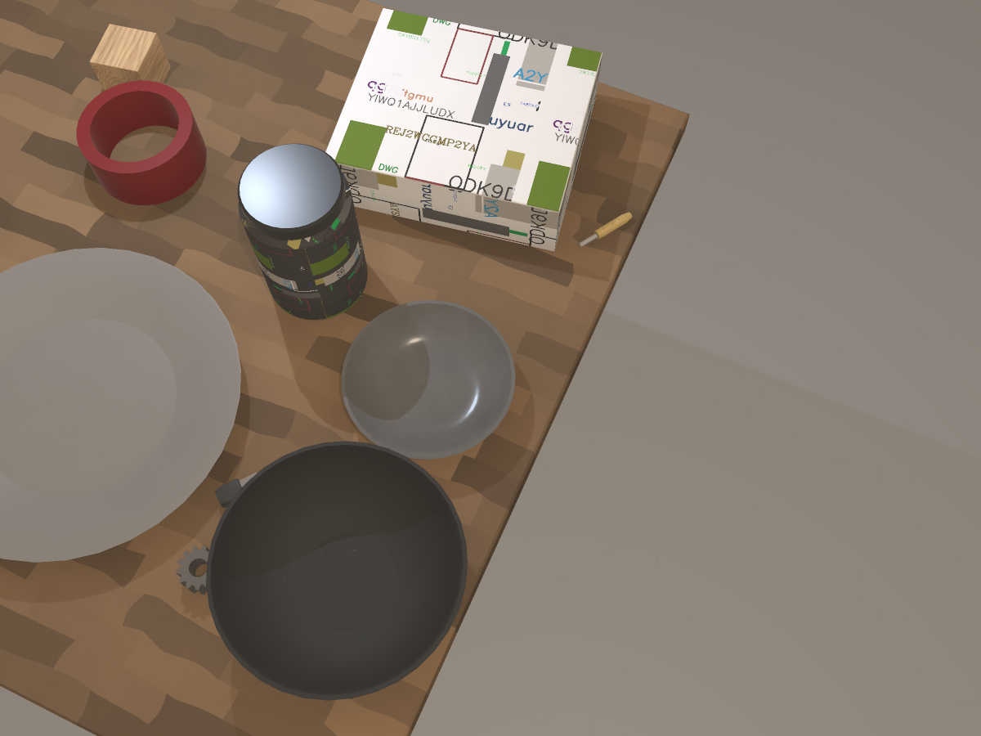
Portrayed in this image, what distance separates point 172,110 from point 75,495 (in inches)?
13.77

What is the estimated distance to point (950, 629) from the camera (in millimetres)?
1538

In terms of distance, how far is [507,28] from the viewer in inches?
80.06

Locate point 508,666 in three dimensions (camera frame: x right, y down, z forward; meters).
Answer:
(0.028, 0.455, 1.511)

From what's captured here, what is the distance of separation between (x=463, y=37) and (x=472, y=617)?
949mm

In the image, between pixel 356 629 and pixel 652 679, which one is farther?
pixel 652 679

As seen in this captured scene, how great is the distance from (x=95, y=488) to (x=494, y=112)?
0.446 meters

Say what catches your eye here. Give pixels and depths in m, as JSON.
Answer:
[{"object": "plate", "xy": [106, 399], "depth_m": 0.798}, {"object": "bowl", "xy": [337, 570], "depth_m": 0.742}]

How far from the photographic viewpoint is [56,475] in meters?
0.771

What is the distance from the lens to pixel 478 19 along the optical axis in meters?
2.043

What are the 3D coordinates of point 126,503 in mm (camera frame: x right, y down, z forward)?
(-277, 103, 755)

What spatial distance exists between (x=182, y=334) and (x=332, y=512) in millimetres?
201

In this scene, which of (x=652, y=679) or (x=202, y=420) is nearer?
(x=202, y=420)

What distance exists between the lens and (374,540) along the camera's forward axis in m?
0.751

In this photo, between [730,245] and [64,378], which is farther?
[730,245]

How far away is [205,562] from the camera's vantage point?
741mm

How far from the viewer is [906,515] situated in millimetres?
1613

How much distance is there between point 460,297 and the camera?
0.843 meters
